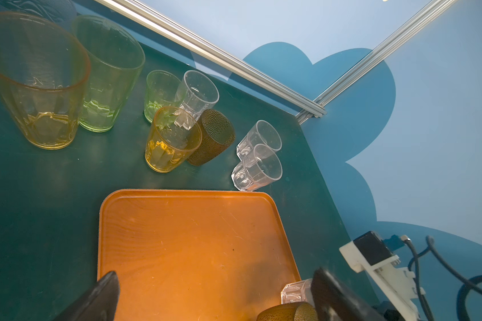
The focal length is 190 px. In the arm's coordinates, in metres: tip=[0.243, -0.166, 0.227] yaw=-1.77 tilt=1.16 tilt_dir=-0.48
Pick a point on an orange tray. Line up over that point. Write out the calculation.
Orange tray: at (195, 249)
Where the gripper would land: (121, 299)
Error right in the picture ≈ 0.100 m
Error up in the picture ≈ 0.068 m
Picture right, in the arm's axes = (cos(yaw), sin(yaw)) = (cos(-1.77), sin(-1.77)) = (-0.198, -0.980)
Picture up, in the arm's axes = (-sin(yaw), cos(yaw)) = (0.980, -0.198)
Move = error right · picture right + error up · picture up = 0.100 · (-0.198, -0.980) + 0.068 · (0.980, -0.198) = (0.047, -0.111) m
Target = tip + move = (0.243, -0.166) + (0.047, -0.111) = (0.290, -0.277) m
Length of the move = √(0.047² + (-0.111)²) = 0.121 m
Lined up before moving (within 0.02 m)? 0.121 ≥ 0.02, so no
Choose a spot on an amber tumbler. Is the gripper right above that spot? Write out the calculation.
Amber tumbler: at (218, 130)
Where the gripper would land: (121, 299)
Error right in the picture ≈ 0.084 m
Error up in the picture ≈ 0.236 m
Picture right, in the arm's axes = (cos(yaw), sin(yaw)) = (cos(-1.77), sin(-1.77)) = (-0.198, -0.980)
Picture up, in the arm's axes = (-sin(yaw), cos(yaw)) = (0.980, -0.198)
Move = error right · picture right + error up · picture up = 0.084 · (-0.198, -0.980) + 0.236 · (0.980, -0.198) = (0.215, -0.129) m
Target = tip + move = (0.243, -0.166) + (0.215, -0.129) = (0.458, -0.295) m
Length of the move = √(0.215² + (-0.129)²) = 0.251 m
Lined up (within 0.02 m)? 0.251 ≥ 0.02, so no
